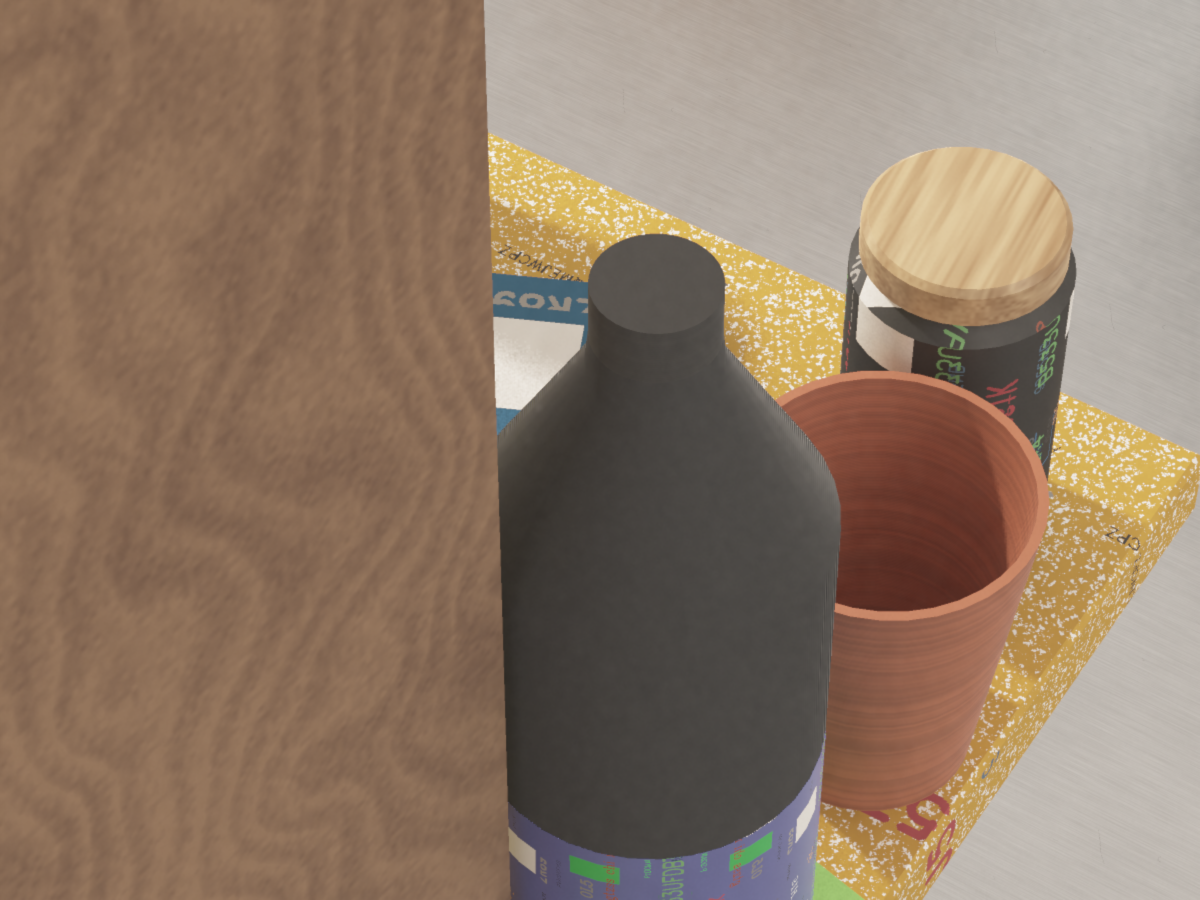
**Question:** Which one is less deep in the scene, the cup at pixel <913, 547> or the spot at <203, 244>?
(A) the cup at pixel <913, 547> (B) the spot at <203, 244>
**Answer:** B

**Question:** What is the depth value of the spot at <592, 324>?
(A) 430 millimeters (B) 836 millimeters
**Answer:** B

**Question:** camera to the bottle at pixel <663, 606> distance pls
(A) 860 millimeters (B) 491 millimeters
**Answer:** A

